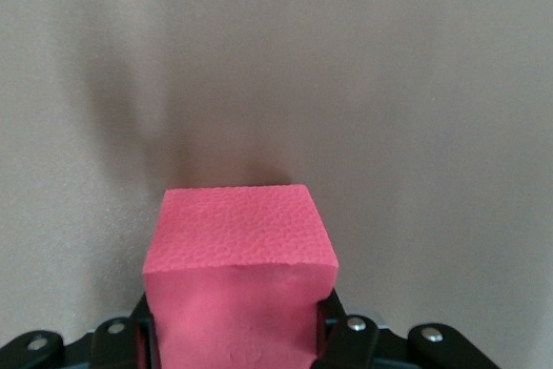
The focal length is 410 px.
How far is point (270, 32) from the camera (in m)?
0.158
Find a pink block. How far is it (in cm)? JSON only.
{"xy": [240, 267], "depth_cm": 11.5}
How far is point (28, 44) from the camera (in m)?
0.143
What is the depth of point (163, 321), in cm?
11.7
